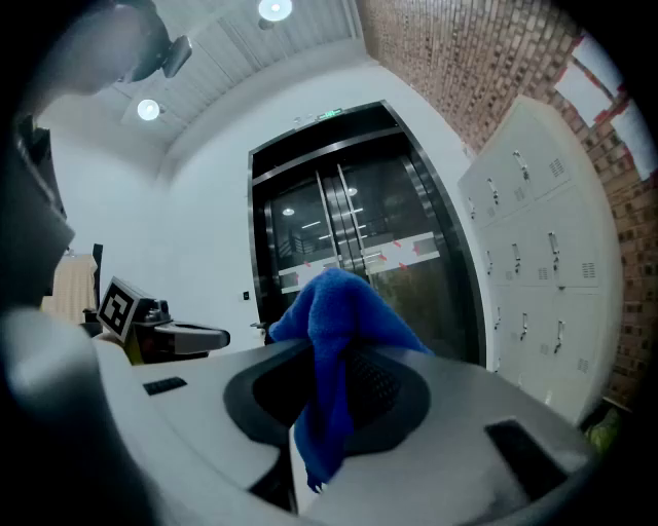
[request] I want to know how far the cloth located at (334,330) is from the camera. In cm, please.
[reply] 9 cm.
[request] At what distance from the camera does the point at (190,310) appear? In cm, please.
[reply] 184 cm.
[request] What is the depth value of the point at (241,316)? In cm, please.
[reply] 156 cm.
[request] How far into the scene is the point at (467,263), counting from the camera? In cm, please.
[reply] 99 cm.
[request] What's the depth of the point at (441,136) in this frame? In cm, please.
[reply] 115 cm.
[request] What's the z-distance of the point at (254,334) from the camera? In cm, please.
[reply] 148 cm.
